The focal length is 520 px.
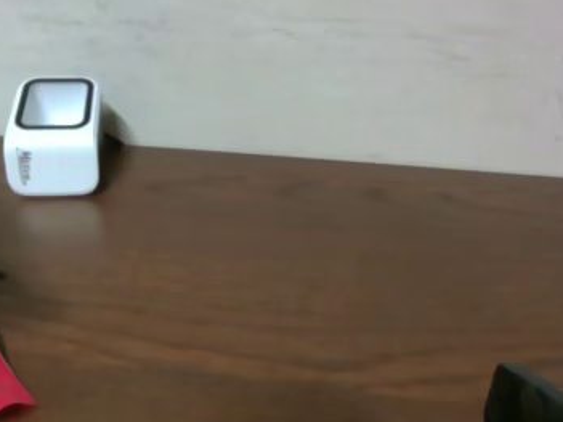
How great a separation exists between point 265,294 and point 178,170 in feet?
0.733

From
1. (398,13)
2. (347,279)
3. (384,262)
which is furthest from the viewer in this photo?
(398,13)

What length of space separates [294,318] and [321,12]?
0.327m

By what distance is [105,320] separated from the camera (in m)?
0.343

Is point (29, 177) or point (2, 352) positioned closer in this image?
point (2, 352)

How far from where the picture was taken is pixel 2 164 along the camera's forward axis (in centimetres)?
53.4

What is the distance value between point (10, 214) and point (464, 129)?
47.7 centimetres

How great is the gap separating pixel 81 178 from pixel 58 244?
0.083 m

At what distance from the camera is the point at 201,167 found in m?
0.568

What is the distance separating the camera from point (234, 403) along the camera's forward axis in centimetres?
29.4

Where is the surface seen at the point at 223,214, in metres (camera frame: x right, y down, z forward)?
(-0.055, 0.003, 0.483)

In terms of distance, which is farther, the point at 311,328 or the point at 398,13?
the point at 398,13

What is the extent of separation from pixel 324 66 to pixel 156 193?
8.79 inches

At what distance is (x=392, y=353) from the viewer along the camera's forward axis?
1.127ft

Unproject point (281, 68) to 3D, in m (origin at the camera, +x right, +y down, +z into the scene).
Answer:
(-0.002, -0.152, 0.565)

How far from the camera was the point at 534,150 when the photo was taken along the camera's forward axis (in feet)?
2.002

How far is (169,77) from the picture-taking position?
0.570 m

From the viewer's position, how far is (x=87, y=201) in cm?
48.3

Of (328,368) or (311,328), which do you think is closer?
(328,368)

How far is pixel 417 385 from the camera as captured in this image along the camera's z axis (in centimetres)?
32.1

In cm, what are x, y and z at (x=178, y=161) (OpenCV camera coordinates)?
(-11.6, -5.6, 57.6)

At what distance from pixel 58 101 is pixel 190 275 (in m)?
0.241

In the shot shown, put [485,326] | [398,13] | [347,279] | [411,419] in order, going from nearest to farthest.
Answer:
1. [411,419]
2. [485,326]
3. [347,279]
4. [398,13]
